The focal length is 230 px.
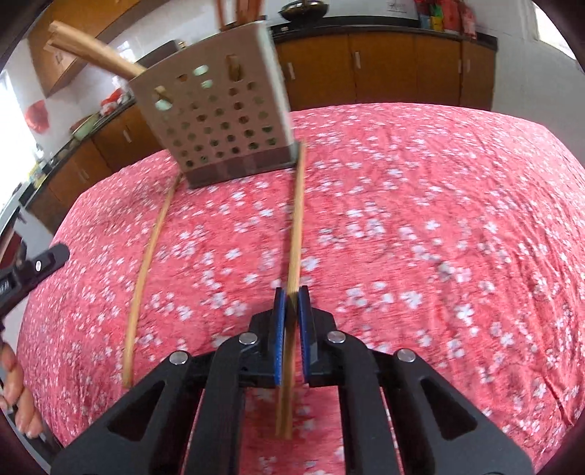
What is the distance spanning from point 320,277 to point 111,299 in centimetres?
19.6

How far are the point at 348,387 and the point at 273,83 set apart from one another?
193mm

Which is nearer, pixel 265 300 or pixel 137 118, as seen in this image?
pixel 265 300

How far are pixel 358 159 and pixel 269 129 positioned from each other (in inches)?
3.47

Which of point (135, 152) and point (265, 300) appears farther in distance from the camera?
point (135, 152)

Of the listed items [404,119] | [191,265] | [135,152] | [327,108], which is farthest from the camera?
[135,152]

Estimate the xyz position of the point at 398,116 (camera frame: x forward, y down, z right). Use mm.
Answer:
(249, -164, 144)

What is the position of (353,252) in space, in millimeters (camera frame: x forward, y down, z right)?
(140, 9, 39)

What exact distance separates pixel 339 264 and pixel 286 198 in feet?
0.250

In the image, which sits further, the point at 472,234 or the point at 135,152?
the point at 135,152

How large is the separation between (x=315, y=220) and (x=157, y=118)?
6.78 inches

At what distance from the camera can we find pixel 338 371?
66 mm

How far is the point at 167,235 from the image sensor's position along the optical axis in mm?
192

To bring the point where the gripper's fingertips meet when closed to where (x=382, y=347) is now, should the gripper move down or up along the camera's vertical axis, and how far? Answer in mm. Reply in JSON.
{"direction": "down", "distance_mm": 21}

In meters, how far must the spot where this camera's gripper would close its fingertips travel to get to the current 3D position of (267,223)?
0.067

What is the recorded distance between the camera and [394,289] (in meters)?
0.119

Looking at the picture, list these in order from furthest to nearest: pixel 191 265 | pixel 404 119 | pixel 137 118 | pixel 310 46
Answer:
pixel 137 118
pixel 310 46
pixel 404 119
pixel 191 265

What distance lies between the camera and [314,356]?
0.235 ft

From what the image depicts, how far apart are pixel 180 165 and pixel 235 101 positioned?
0.096 m

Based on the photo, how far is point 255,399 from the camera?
0.315 feet

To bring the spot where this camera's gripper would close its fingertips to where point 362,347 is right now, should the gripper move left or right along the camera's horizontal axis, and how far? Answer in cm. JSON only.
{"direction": "right", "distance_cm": 2.4}

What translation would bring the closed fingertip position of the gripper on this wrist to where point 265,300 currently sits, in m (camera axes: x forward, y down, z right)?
(0.003, 0.001, -0.017)

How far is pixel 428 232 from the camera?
0.135m

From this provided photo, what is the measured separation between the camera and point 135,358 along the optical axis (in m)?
0.120

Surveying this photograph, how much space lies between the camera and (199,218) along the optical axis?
19.5cm

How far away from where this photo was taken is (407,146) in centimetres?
20.2

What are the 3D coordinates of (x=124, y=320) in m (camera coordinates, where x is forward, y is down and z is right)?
(0.142, 0.070, -0.142)
